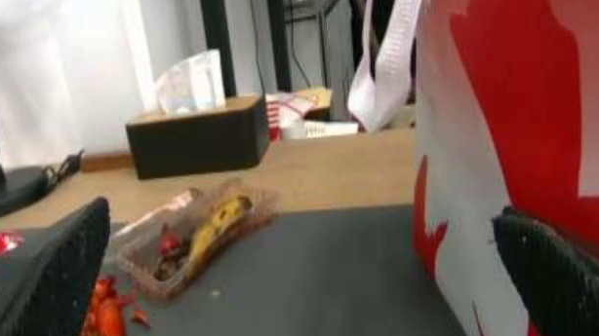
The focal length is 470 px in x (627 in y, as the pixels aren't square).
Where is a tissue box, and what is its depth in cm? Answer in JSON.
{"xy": [219, 138], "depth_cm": 77.6}
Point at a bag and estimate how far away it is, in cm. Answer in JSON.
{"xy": [567, 10], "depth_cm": 18.5}
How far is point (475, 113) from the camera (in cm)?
27.3
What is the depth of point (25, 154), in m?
1.039
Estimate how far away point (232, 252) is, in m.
0.568
